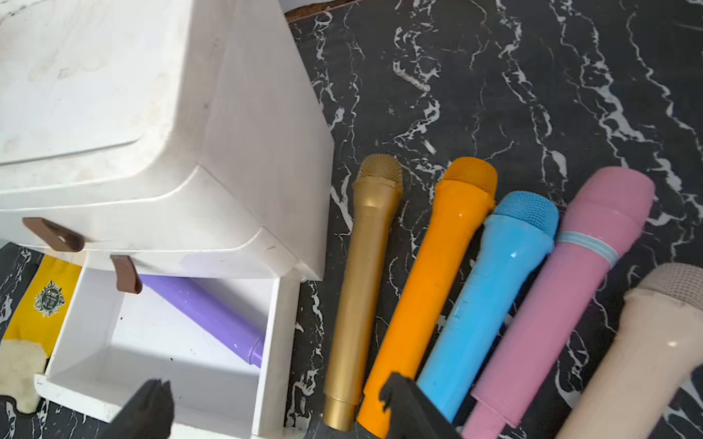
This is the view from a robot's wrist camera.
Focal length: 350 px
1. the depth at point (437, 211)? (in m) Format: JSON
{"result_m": 0.332}
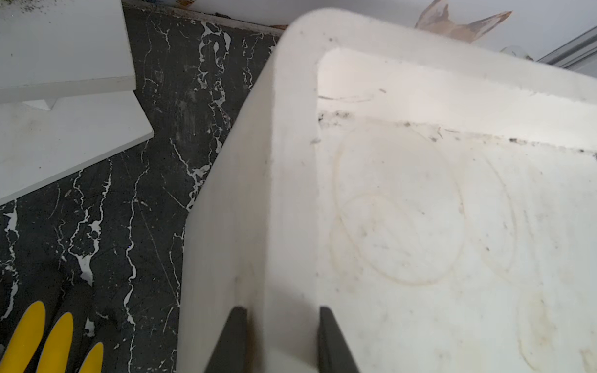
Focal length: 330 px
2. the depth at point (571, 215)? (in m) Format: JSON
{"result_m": 0.167}
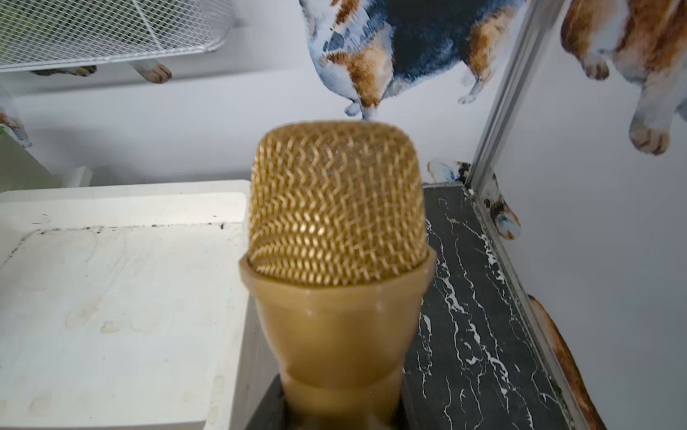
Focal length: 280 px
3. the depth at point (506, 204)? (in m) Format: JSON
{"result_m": 0.552}
